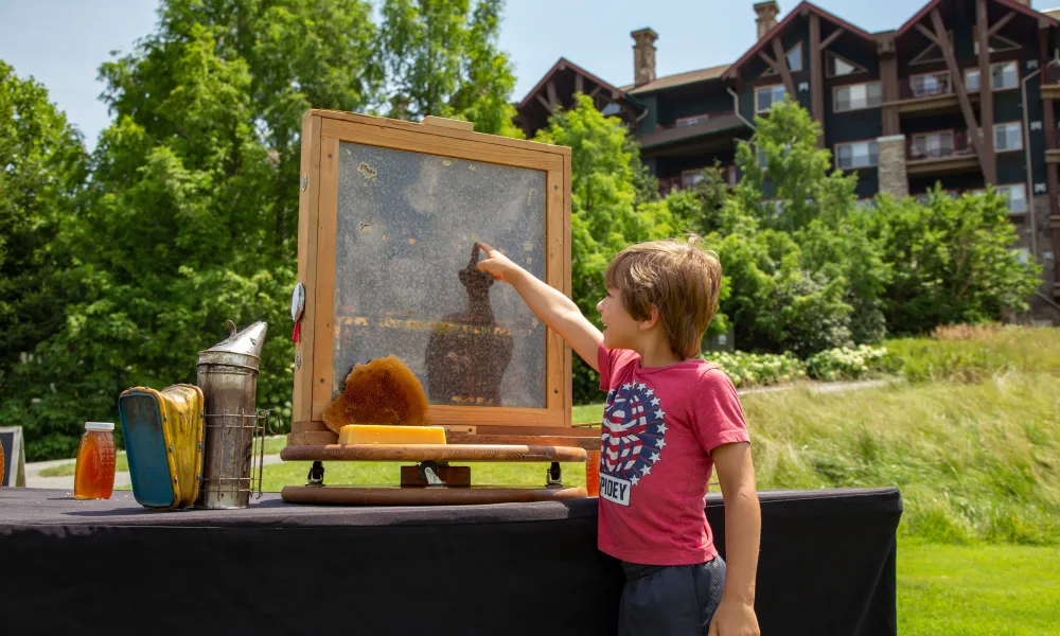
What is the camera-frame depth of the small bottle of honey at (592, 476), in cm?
323.2
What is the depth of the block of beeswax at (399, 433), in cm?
258.8
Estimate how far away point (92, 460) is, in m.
3.051
